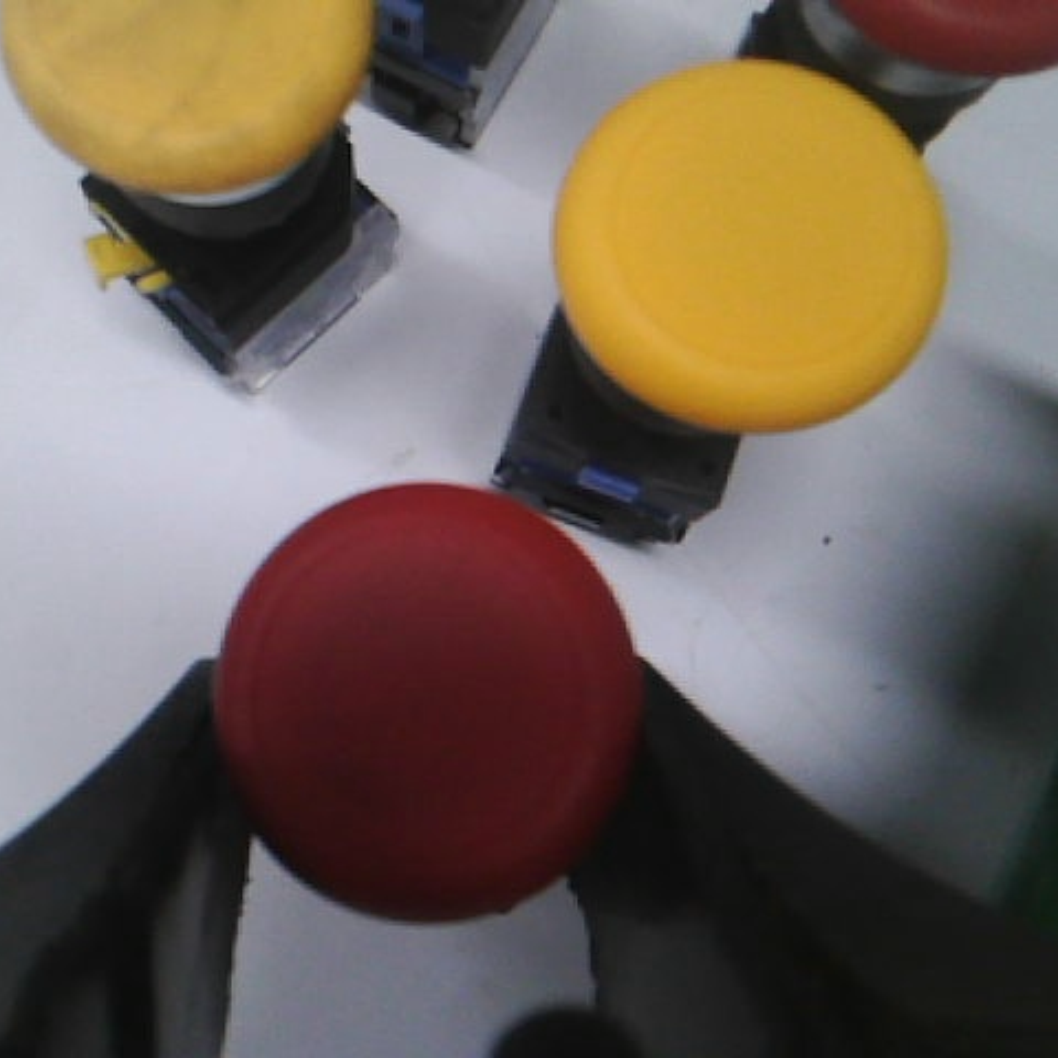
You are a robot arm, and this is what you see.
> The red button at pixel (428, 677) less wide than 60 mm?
Yes
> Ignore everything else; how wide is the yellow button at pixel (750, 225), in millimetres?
37
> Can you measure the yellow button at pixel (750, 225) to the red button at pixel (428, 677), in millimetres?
53
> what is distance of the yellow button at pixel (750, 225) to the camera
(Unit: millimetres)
104
